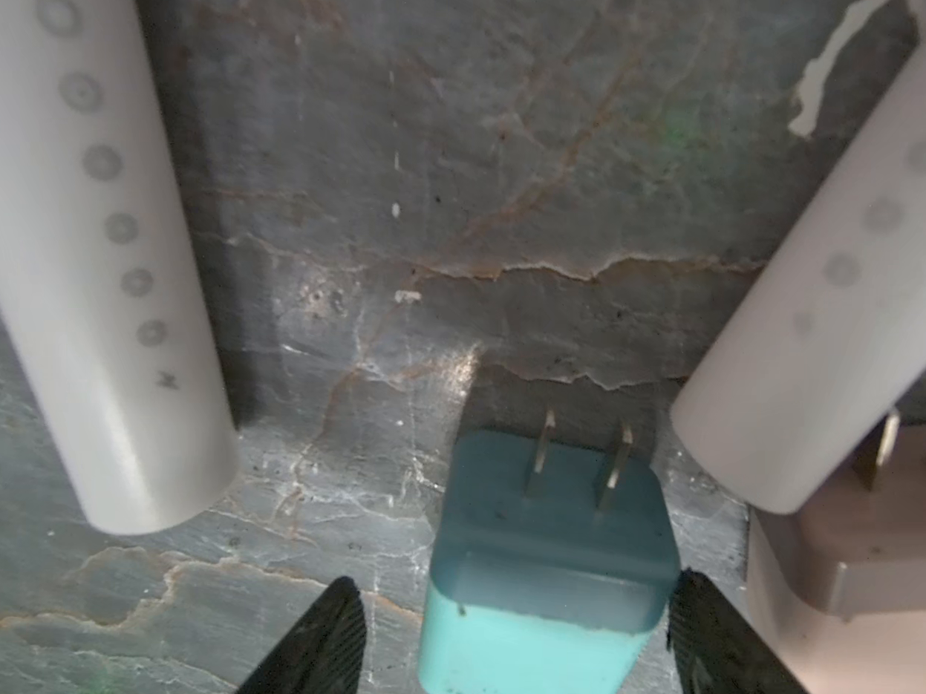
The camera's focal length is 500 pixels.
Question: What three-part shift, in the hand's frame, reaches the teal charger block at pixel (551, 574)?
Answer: 0.2 inches to the right, 0.8 inches up, 0.3 inches back

